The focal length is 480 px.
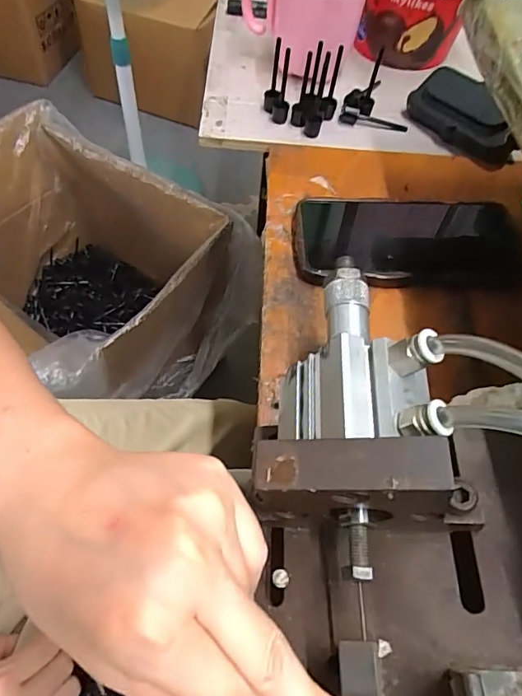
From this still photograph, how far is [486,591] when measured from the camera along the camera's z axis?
208mm

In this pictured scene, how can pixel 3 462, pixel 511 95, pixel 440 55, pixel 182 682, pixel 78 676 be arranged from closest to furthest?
pixel 182 682
pixel 3 462
pixel 511 95
pixel 78 676
pixel 440 55

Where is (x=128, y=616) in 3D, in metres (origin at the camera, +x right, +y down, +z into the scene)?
(-0.036, 0.072, 0.128)

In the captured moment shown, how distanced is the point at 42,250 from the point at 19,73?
3.253 feet

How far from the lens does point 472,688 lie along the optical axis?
6.04 inches

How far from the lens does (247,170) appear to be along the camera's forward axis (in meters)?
1.369

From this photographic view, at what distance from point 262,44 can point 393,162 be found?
20.0 centimetres

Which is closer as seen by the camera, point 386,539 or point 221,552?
point 221,552

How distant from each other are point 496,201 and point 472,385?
0.613ft

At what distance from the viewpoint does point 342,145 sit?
43.7 centimetres

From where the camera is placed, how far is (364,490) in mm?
172

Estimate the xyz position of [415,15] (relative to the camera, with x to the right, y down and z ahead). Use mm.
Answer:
(144, -312, 455)

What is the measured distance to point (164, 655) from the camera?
0.129 metres

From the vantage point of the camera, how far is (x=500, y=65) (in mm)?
269

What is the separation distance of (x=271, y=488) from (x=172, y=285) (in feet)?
1.715

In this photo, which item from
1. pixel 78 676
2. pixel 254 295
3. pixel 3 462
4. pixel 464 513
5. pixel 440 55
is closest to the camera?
pixel 3 462

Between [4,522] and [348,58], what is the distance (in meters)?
0.526

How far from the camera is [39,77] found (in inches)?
63.18

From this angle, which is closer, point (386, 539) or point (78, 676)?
point (386, 539)

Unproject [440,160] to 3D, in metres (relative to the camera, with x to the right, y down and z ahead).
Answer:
(0.156, -0.164, 0.424)

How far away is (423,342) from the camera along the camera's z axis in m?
0.198

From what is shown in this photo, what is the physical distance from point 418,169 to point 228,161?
1075mm

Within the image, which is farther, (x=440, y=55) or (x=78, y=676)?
(x=440, y=55)
